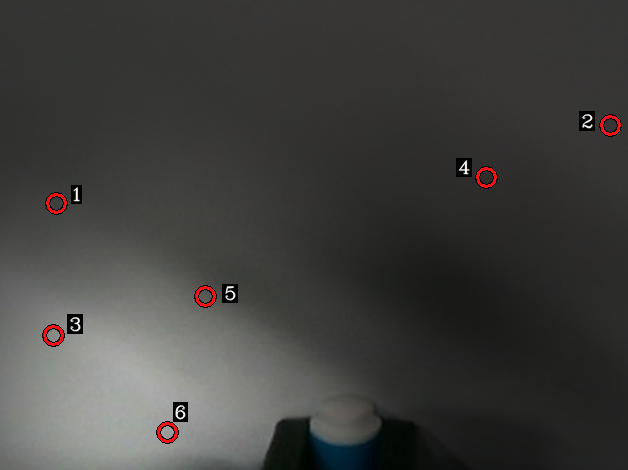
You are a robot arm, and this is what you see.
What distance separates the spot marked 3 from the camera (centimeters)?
The depth is 16.7 centimeters.
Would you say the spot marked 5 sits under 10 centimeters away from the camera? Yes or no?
No.
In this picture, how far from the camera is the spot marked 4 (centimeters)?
Approximately 15.1 centimeters.
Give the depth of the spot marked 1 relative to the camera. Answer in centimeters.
Around 16.3 centimeters.
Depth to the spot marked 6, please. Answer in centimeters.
Roughly 16.7 centimeters from the viewpoint.
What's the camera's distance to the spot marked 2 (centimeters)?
Maybe 14.6 centimeters.
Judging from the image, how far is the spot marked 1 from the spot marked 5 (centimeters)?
~3.8 centimeters
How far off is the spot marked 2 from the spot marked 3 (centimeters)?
Estimated: 13.0 centimeters.
